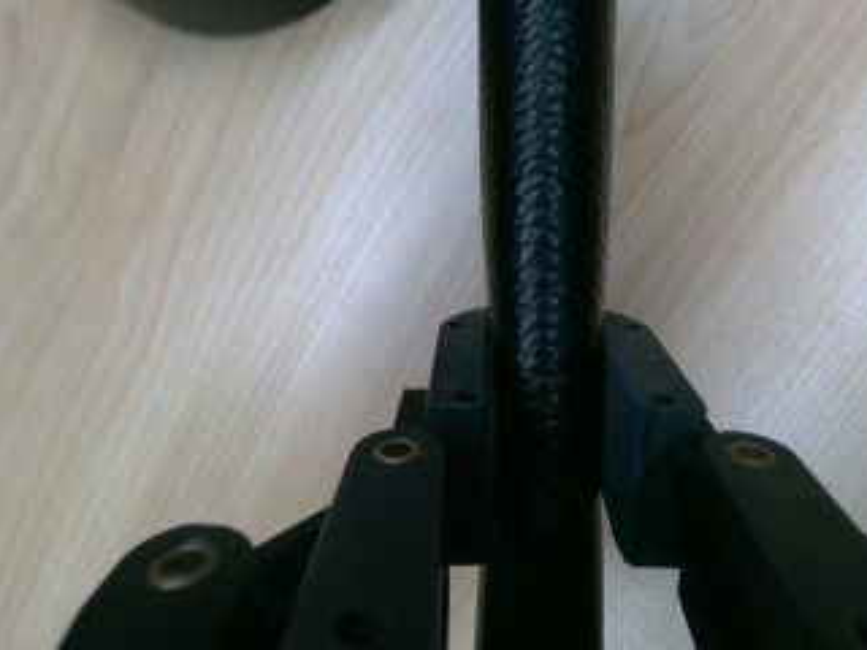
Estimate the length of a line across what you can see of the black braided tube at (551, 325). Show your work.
True size ≈ 1.8 cm
Opposite edges: (491, 325), (600, 325)
Size in pixels = 600 - 491 = 109 px
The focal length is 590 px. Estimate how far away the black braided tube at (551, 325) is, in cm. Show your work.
Distance from the camera = focal length * true size / size in pixels = 590 * 1.8 / 109 = 9.7 cm
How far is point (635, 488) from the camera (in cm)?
7.9
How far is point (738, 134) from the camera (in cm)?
16.4
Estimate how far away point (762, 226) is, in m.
0.16
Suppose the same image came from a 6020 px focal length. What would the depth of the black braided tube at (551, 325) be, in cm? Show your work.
Distance from the camera = focal length * true size / size in pixels = 6020 * 1.8 / 109 = 99.4 cm
